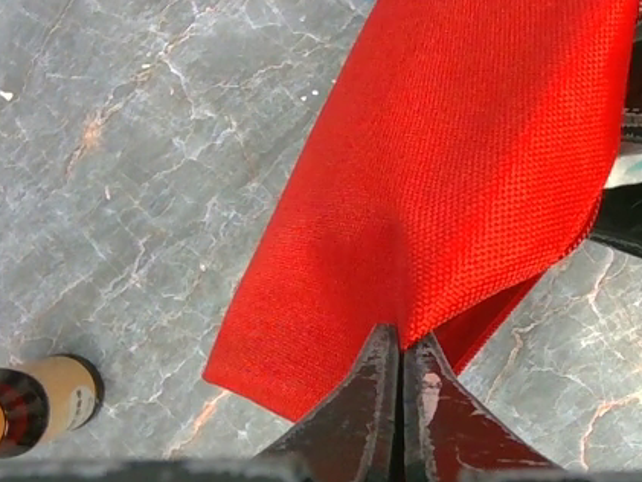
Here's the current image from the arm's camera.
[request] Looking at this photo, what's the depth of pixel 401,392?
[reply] Approximately 10.5 cm
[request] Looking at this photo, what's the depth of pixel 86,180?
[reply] Approximately 41.3 cm
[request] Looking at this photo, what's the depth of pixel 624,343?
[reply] Approximately 36.1 cm
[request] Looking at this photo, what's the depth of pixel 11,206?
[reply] Approximately 41.9 cm
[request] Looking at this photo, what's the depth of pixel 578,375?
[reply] Approximately 36.4 cm
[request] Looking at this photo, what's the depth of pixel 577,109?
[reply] Approximately 13.2 cm
